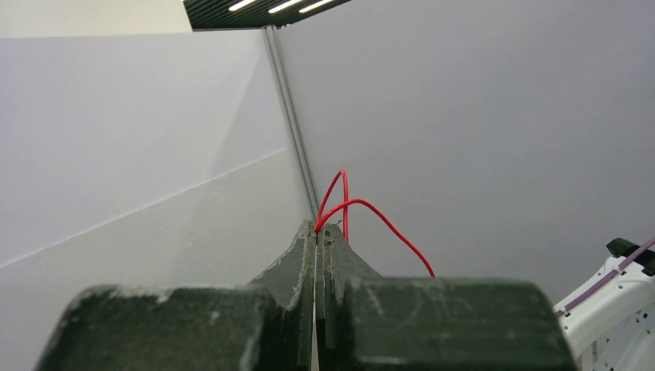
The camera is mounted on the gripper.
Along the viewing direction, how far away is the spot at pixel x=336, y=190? approx. 43.8 inches
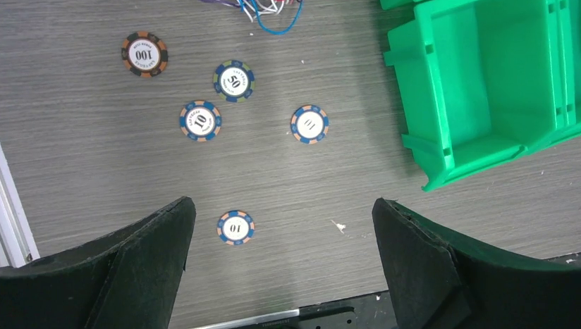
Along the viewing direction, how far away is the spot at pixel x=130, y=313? approx. 3.4 inches
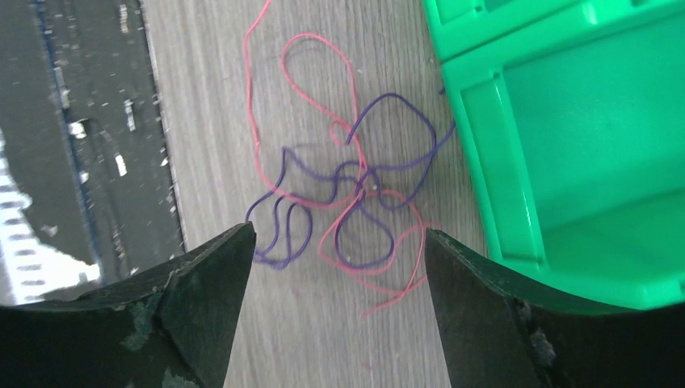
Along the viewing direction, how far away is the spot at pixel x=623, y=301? approx. 5.6 inches
